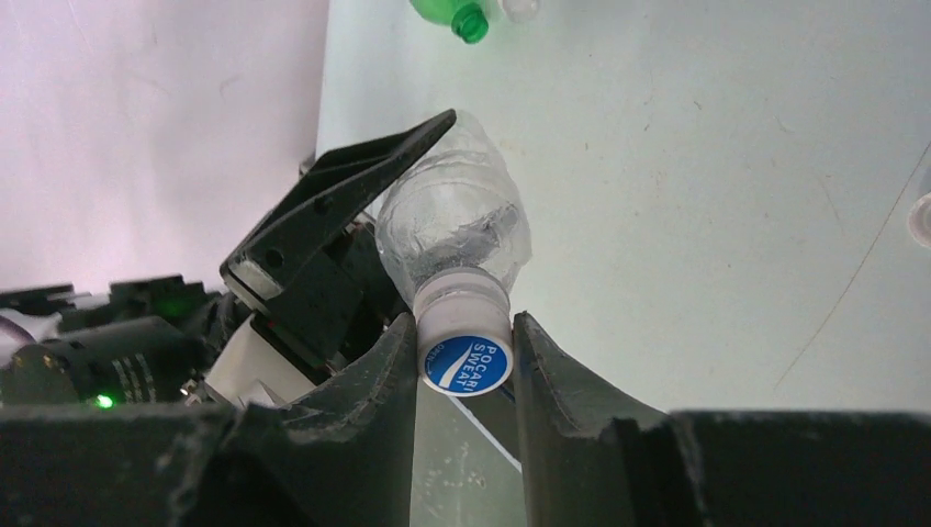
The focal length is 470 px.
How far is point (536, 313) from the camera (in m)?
0.44
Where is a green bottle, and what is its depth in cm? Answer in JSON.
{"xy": [470, 32], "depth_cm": 42.0}
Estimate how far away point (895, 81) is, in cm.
23.8
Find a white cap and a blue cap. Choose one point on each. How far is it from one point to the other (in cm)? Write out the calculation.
White cap: pixel (460, 301), depth ~ 13.9 cm
Blue cap: pixel (467, 362), depth ~ 13.6 cm
Difference in the image plane ~ 1.8 cm
Depth difference = 13.9 - 13.6 = 0.3 cm
Distance = sqrt(difference in the image plane**2 + depth difference**2) = sqrt(1.8**2 + 0.3**2) = 1.8 cm
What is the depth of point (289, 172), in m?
0.79
